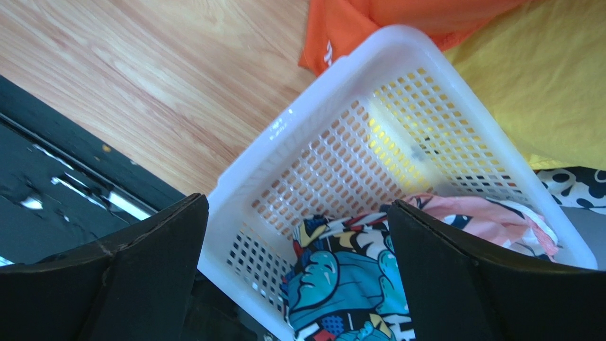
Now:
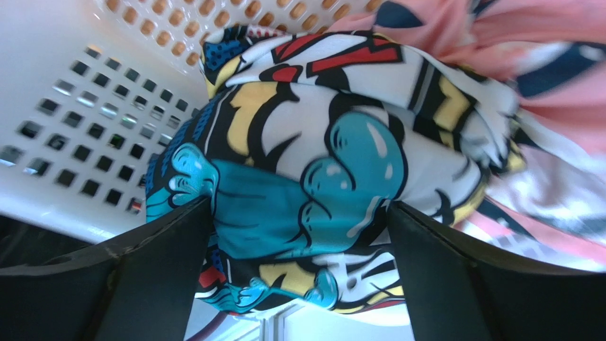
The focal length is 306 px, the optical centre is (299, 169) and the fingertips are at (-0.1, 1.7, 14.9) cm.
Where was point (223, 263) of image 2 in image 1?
[344, 318]
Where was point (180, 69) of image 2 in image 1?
[279, 236]
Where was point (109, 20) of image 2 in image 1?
[251, 210]
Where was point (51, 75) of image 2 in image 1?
[231, 239]
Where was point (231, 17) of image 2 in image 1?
[309, 211]
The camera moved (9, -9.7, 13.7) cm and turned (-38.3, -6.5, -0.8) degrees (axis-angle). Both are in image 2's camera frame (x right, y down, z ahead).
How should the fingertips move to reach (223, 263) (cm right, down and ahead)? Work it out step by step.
In image 1: (344, 318)
Lens distortion: small
Corrected for the turn = (344, 318) rotated by (38.3, 6.5, 0.8) degrees = (376, 103)
Shift in y = 103 - 263 = -160 px
Pixels from centre = 103 - 169 = -66 px
Depth = (focal length * move down - pixels from centre * move ahead) / shift = (306 * (-9.7) - (-66) * 13.7) / (-160) = (-2968.2 - (-904.2)) / (-160) = -2064 / (-160) = 12.9 cm
Right of the camera = (x - centre x) * depth / focal length = (223 - 299) * 12.9 / 306 = -3.2 cm
Down from the camera = (y - centre y) * depth / focal length = (263 - 169) * 12.9 / 306 = 4.0 cm
Offset = (right, down, depth) - fingertips = (-3.2, 4.0, 12.9) - (-0.1, 1.7, 14.9) = (-3.1, 2.3, -2.0) cm
Between the fingers? maybe
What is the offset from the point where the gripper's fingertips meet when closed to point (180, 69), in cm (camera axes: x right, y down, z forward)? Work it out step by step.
In image 1: (279, 236)
Lens distortion: small
Corrected for the turn = (279, 236) rotated by (38.3, 6.5, 0.8) degrees = (315, 20)
Shift in x = 315 - 180 = 135 px
Pixels from centre = 315 - 299 = 16 px
Depth = (focal length * move right - pixels from centre * move ahead) / shift = (306 * 9 - 16 * 13.7) / 135 = (2754 - 219.2) / 135 = 2534.8 / 135 = 18.8 cm
Right of the camera = (x - centre x) * depth / focal length = (180 - 299) * 18.8 / 306 = -7.3 cm
Down from the camera = (y - centre y) * depth / focal length = (69 - 169) * 18.8 / 306 = -6.1 cm
Offset = (right, down, depth) - fingertips = (-7.3, -6.1, 18.8) - (-0.1, 1.7, 14.9) = (-7.2, -7.8, 3.9) cm
Between the fingers? no
